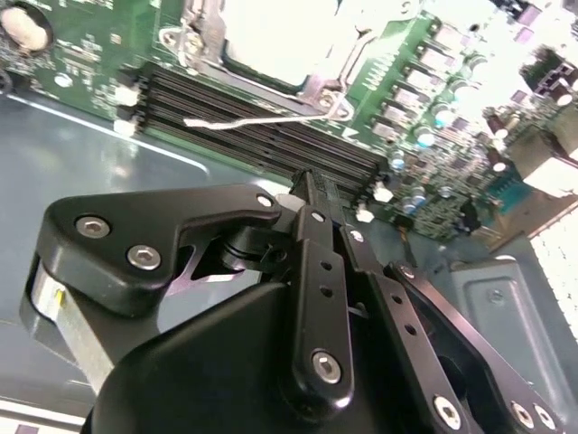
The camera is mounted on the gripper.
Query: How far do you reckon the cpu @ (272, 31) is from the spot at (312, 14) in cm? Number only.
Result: 1.9
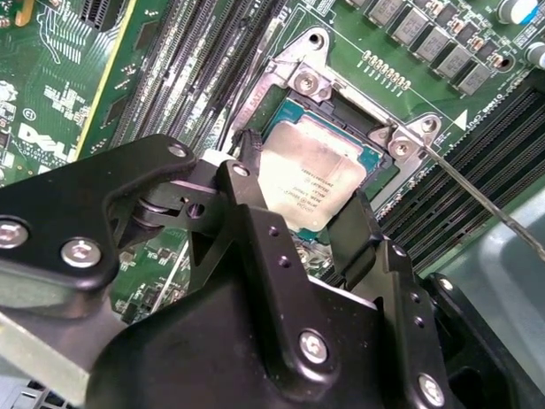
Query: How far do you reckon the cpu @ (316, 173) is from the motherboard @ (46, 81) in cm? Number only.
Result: 11.4
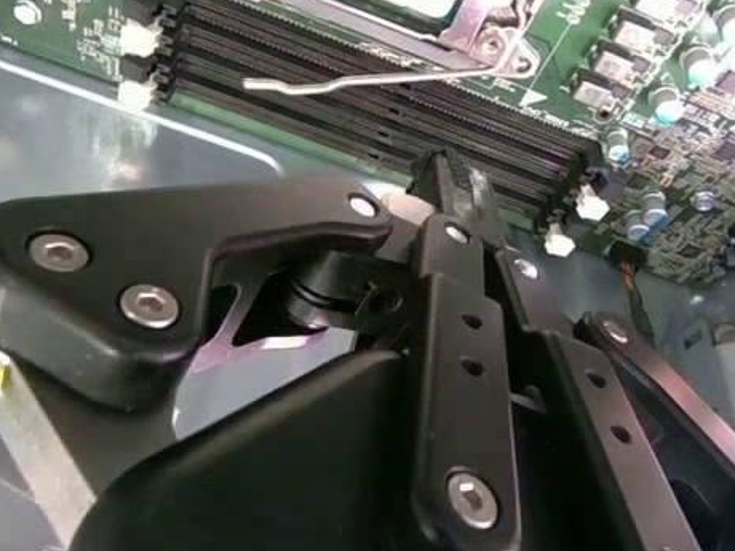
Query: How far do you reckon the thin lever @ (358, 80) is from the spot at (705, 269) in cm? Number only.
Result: 15.4
